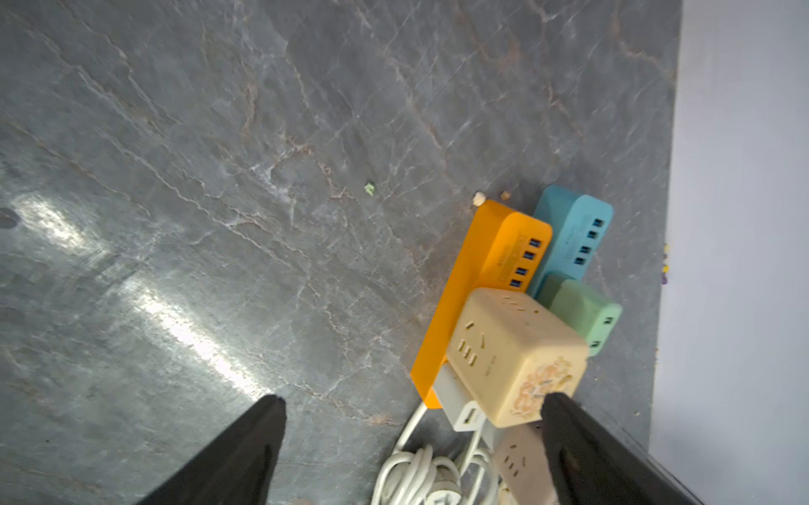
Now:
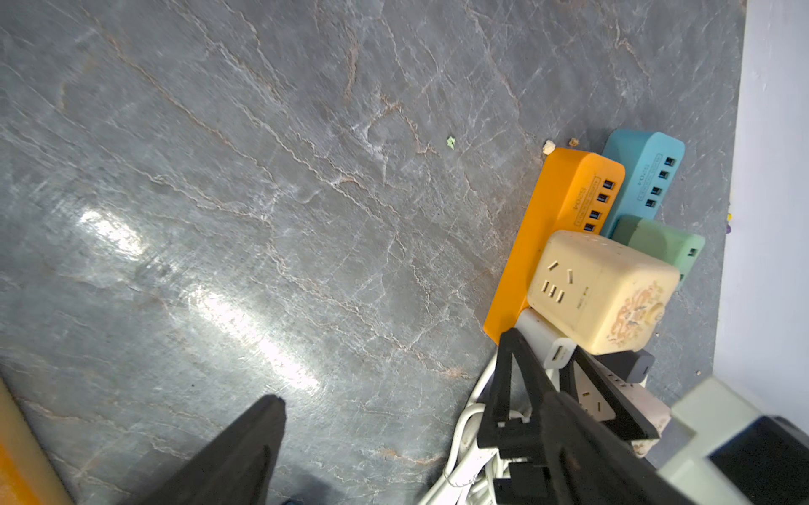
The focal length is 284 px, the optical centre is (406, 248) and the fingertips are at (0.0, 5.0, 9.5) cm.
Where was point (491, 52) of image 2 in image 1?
[414, 102]
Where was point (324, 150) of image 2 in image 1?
[217, 190]
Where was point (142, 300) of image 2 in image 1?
out of view
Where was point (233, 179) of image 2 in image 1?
[99, 215]
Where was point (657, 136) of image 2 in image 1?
[584, 198]
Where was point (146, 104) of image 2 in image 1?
out of view
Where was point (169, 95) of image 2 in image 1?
[9, 119]
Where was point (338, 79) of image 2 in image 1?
[234, 116]
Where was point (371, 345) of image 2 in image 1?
[279, 394]
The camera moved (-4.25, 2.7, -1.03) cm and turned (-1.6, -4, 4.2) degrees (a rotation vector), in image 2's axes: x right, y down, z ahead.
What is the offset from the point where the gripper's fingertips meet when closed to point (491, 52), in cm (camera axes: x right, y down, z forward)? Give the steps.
Same point in image 1: (414, 102)
Lens distortion: small
With the camera's turn undone = (414, 102) rotated by (1.6, 4, -4.2) degrees = (423, 90)
Disparity in x = 423 - 491 = -68 px
Pixels from centre = 423 - 406 = 17 px
Depth = (focal length * move right - pixels from centre * move ahead) / disparity = (284 * (-4.25) - 17 * (-1.03)) / (-68) = (-1207 - (-17.51)) / (-68) = -1189.49 / (-68) = 17.5 cm
Right of the camera ≈ 5.2 cm
Down from the camera ≈ -11.3 cm
From the fingertips = (right, down, depth) - fingertips = (5.2, -11.3, 17.5) - (0.0, 5.0, 9.5) = (5.2, -16.3, 8.0) cm
Would closing now pinch that exact spot? no
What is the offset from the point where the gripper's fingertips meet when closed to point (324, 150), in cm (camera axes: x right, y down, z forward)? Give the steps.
Same point in image 1: (217, 190)
Lens distortion: small
With the camera's turn undone = (217, 190) rotated by (1.6, 4, -4.2) degrees = (240, 197)
Disparity in x = 240 - 324 = -84 px
Pixels from centre = 240 - 406 = -166 px
Depth = (focal length * move right - pixels from centre * move ahead) / disparity = (284 * (-4.25) - (-166) * (-1.03)) / (-84) = (-1207 - 170.98) / (-84) = -1377.98 / (-84) = 16.4 cm
Right of the camera ≈ -4.8 cm
Down from the camera ≈ -5.3 cm
From the fingertips = (right, down, depth) - fingertips = (-4.8, -5.3, 16.4) - (0.0, 5.0, 9.5) = (-4.8, -10.3, 6.9) cm
Would closing now pinch that exact spot? no
